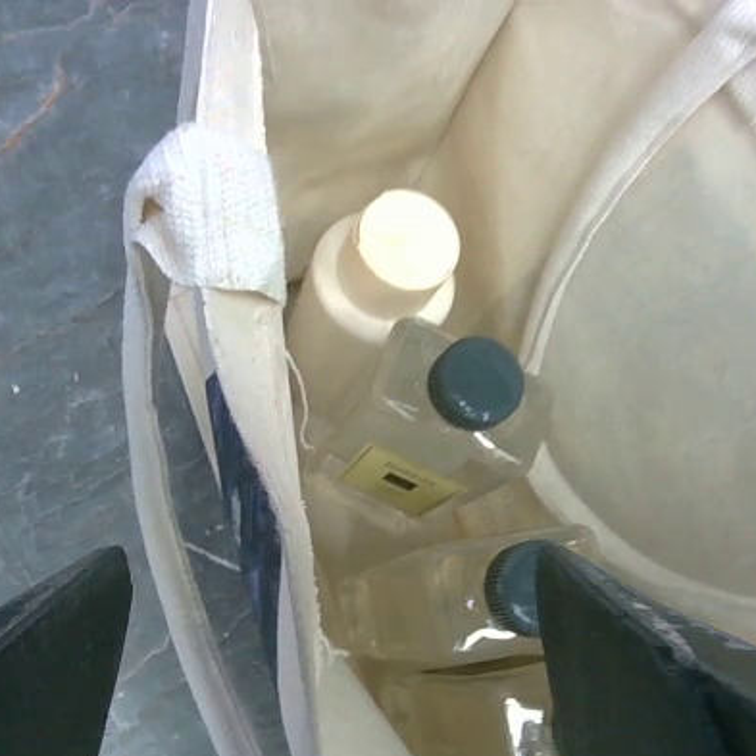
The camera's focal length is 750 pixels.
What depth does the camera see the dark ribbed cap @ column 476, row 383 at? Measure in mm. 286 mm
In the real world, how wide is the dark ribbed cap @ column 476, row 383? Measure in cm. 3.7 cm
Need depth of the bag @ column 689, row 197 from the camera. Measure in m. 0.252 m
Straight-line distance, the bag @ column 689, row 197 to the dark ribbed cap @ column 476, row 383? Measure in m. 0.096 m
